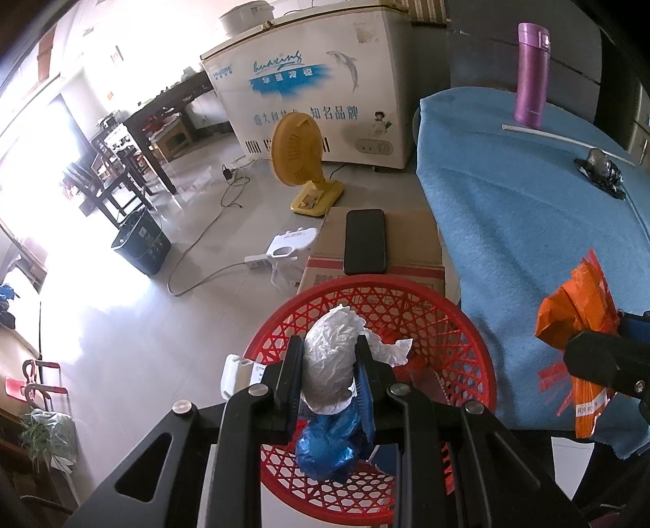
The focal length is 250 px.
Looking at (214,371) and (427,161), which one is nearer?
(427,161)

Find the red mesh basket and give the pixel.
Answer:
(467, 337)

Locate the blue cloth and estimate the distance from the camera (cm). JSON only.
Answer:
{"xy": [520, 228], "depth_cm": 18.0}

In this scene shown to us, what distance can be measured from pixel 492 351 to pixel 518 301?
62 millimetres

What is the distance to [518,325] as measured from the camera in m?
0.16

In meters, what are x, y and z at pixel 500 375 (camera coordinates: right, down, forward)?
(0.159, 0.087, 0.172)

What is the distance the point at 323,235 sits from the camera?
18.49 inches

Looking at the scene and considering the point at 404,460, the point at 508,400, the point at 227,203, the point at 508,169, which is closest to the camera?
the point at 404,460

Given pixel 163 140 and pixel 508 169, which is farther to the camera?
pixel 163 140

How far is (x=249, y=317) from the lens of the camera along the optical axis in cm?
93.2

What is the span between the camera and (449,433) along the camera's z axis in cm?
6.2

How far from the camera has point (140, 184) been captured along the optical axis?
5.895ft

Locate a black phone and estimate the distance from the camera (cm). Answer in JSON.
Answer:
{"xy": [365, 242], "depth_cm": 42.9}

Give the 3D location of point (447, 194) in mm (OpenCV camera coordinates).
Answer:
(126, -87, 225)

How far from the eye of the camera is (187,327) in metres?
0.98

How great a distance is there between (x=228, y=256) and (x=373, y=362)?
3.781 feet

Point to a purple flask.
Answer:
[532,73]

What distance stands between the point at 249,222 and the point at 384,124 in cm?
82.0

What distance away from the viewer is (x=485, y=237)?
18.9cm

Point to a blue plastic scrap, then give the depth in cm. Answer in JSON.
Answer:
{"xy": [329, 443], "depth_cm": 19.5}

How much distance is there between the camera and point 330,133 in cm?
110.2

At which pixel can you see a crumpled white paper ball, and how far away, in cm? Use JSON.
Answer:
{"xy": [331, 362], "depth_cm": 10.1}

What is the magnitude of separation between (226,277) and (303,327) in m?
0.90
